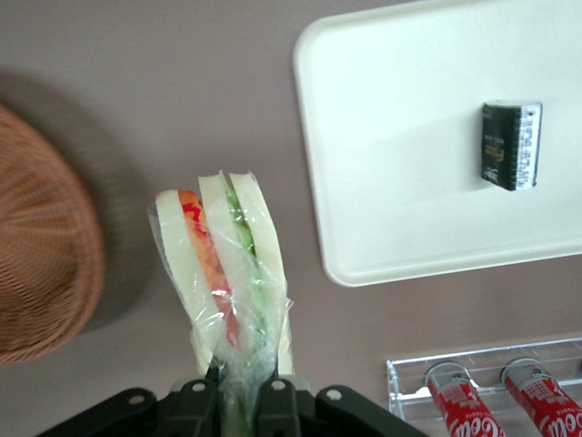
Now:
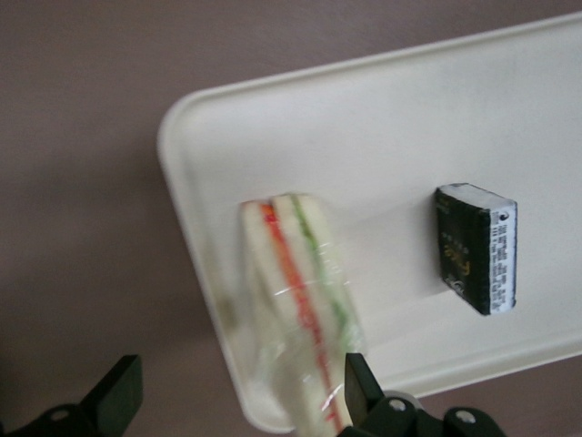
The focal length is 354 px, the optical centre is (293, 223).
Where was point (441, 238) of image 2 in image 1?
[483, 141]
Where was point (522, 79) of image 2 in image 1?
[560, 18]
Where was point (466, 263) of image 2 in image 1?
[501, 151]
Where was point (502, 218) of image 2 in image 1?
[530, 113]
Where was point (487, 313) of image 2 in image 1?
[513, 189]
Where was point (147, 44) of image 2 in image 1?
out of view
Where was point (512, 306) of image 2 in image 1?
[533, 185]
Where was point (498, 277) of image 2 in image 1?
[524, 160]
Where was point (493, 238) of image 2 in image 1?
[522, 129]
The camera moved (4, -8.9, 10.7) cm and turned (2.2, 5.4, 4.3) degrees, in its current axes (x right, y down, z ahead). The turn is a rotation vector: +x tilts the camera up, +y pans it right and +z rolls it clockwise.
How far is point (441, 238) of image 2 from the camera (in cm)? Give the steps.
Same point in image 1: (483, 141)
Lens distortion: small
With the camera's turn undone = (483, 141) rotated by (-2.2, -5.4, -4.3) degrees = (435, 146)
Parallax in y = 146 - 238 = -92 px
Pixels from centre = 146 - 223 = -77 px
Depth = (focal length * move down - pixels from centre * move ahead) / parallax = (354 * (-8.9) - (-77) * 10.7) / (-92) = (-3150.6 - (-823.9)) / (-92) = -2326.7 / (-92) = 25.3 cm
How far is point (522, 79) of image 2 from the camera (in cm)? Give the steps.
Same point in image 1: (560, 18)
Lens distortion: small
With the camera's turn undone = (560, 18) rotated by (-2.2, -5.4, -4.3) degrees = (492, 31)
Parallax in y = 31 - 79 = -48 px
Pixels from centre = 31 - 223 = -192 px
Depth = (focal length * move down - pixels from centre * move ahead) / parallax = (354 * (-8.9) - (-192) * 10.7) / (-48) = (-3150.6 - (-2054.4)) / (-48) = -1096.2 / (-48) = 22.8 cm
